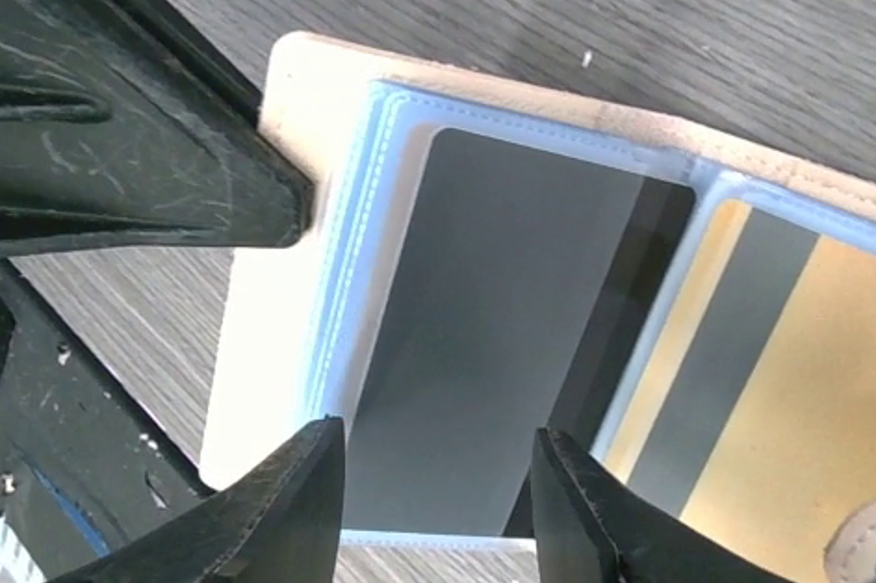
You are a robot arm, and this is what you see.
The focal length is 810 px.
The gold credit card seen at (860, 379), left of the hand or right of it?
Pretty sure it's right.
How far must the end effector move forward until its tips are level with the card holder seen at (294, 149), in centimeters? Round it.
3 cm ahead.
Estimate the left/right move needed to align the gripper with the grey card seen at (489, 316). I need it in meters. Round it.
0.01 m to the right to line up with the grey card seen at (489, 316).
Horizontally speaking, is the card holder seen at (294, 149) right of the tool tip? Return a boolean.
false
